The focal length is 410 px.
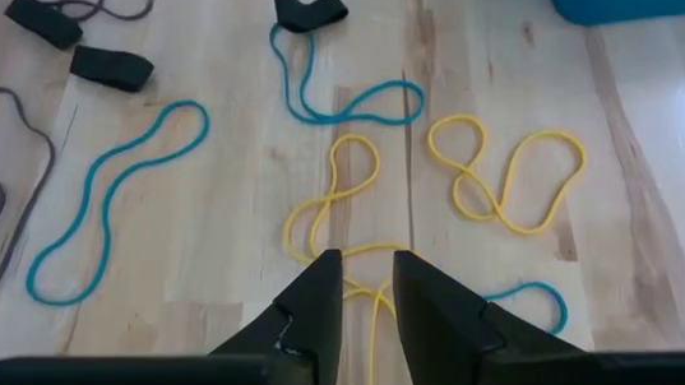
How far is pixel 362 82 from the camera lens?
0.265 meters

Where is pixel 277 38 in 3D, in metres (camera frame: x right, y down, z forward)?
(-0.044, -0.103, 0.280)

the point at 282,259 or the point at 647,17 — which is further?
the point at 647,17

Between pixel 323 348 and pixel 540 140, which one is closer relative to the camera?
pixel 323 348

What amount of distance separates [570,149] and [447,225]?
0.088m

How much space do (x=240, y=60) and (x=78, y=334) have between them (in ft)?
0.611

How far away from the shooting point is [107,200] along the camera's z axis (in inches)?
9.34

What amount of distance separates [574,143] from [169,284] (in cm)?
24.2

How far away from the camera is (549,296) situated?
21.0cm

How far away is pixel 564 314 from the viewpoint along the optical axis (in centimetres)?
20.6

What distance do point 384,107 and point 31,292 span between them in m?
0.223

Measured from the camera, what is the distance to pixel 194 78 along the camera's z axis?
0.270 metres

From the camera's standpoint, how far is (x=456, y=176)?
0.238 meters

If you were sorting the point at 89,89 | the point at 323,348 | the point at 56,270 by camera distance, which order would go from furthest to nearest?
the point at 89,89 → the point at 56,270 → the point at 323,348

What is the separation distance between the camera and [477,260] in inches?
8.60

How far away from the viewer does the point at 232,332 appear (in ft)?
0.682

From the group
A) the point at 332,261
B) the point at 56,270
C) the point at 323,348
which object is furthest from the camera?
the point at 56,270

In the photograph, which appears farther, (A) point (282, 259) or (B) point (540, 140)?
(B) point (540, 140)

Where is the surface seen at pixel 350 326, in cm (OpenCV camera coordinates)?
(0.4, 6.7, 20.7)

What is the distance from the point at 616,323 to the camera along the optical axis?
204 mm

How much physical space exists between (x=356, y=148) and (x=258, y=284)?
9.6 centimetres

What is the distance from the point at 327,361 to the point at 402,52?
241 millimetres

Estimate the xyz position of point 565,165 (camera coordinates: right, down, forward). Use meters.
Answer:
(0.127, -0.016, 0.239)
